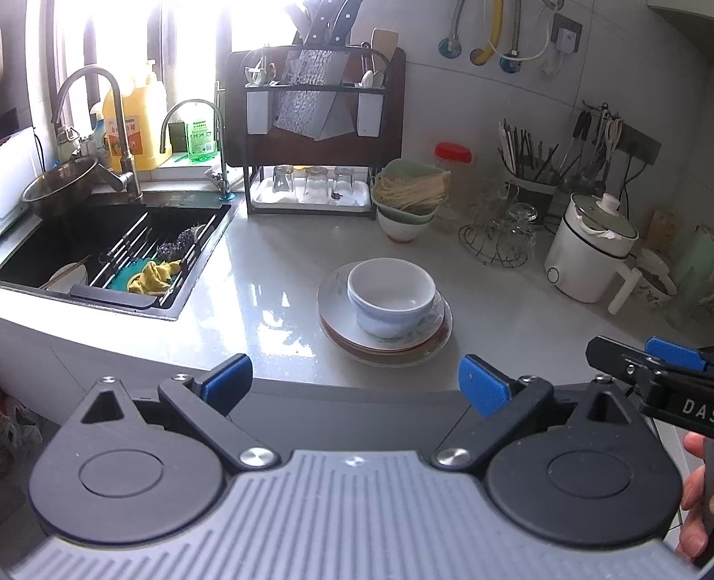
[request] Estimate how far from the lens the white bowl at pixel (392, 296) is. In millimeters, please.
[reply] 513 mm
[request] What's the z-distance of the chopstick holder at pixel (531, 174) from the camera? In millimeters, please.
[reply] 736 mm
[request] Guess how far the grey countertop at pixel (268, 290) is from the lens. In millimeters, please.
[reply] 551 mm
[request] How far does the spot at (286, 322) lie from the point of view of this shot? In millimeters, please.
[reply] 502 mm
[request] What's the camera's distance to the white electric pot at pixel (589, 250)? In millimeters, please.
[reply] 544 mm
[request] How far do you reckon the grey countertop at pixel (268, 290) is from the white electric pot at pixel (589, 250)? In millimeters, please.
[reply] 599 mm
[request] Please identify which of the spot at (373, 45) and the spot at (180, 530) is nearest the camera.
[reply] The spot at (180, 530)
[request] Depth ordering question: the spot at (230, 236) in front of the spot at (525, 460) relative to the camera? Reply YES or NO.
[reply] NO
